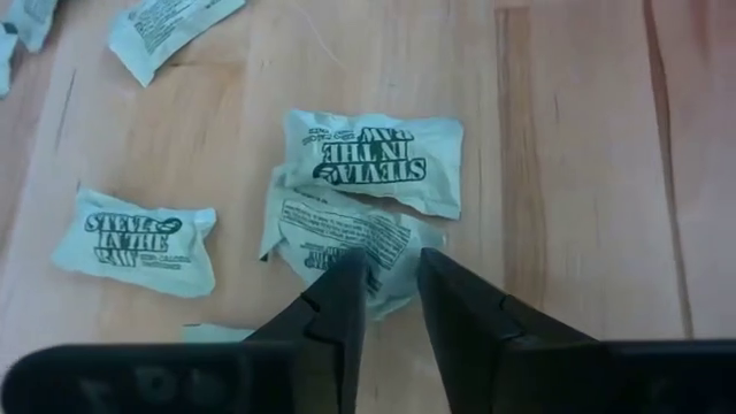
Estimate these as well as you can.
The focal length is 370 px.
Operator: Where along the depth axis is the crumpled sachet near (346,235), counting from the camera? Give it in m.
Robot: Roughly 0.106 m.
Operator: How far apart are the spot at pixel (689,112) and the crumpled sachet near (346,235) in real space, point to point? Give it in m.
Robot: 0.102 m
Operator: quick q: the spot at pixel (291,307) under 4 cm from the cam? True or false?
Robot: false
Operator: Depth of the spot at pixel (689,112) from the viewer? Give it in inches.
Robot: It's about 4.1 in away.
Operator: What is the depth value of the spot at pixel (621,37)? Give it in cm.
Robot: It's roughly 11.1 cm from the lens.
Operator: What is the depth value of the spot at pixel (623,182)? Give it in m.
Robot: It's roughly 0.103 m from the lens.
